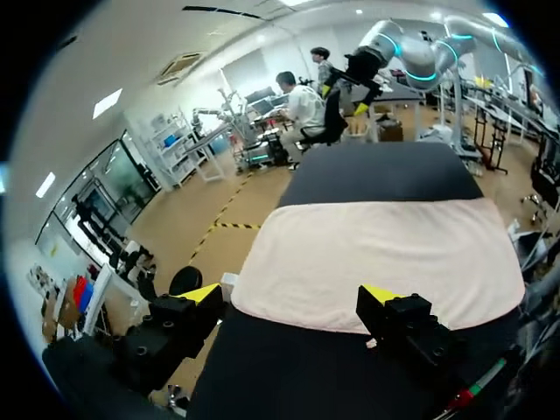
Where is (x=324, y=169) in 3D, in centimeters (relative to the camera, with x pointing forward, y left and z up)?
(66.3, -13.7, 17.5)

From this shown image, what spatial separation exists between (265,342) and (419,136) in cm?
225.3

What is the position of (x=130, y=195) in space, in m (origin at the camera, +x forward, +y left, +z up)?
(3.230, 3.728, 0.503)

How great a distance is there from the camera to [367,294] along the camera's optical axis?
0.089 meters

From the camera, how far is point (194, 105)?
3150mm

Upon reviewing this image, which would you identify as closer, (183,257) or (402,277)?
(402,277)

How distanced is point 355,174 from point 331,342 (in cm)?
50.1

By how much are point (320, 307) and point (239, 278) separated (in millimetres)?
213

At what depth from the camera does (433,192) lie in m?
0.407

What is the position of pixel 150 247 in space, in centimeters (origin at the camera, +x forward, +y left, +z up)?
(218.4, 202.3, -45.4)

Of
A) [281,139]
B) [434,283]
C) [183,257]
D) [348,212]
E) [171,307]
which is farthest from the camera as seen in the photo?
[281,139]

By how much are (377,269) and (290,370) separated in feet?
0.855

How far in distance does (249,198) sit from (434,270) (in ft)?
6.448

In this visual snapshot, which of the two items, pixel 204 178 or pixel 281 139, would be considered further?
pixel 204 178

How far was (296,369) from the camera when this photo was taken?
247mm

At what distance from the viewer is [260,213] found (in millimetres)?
1812

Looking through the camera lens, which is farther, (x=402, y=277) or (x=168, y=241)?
(x=168, y=241)

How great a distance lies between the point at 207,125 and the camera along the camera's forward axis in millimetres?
3000

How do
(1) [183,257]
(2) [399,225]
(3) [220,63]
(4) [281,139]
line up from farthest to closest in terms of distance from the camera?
(3) [220,63] > (4) [281,139] > (1) [183,257] > (2) [399,225]

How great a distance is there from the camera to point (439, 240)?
0.308 m

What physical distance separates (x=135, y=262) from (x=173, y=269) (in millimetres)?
617

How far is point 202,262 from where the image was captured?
1.591 metres

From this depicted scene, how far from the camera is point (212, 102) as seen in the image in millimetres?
3457
